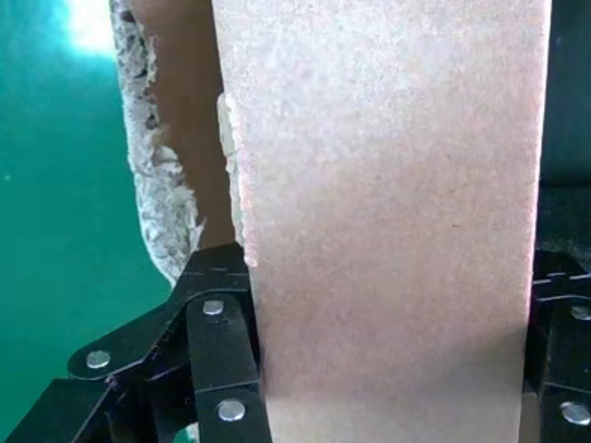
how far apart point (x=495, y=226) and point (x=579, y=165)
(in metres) 0.303
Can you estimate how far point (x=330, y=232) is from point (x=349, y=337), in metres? 0.024
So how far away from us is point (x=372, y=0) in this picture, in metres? 0.108
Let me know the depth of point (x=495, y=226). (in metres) 0.122
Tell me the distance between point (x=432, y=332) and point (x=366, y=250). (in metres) 0.023
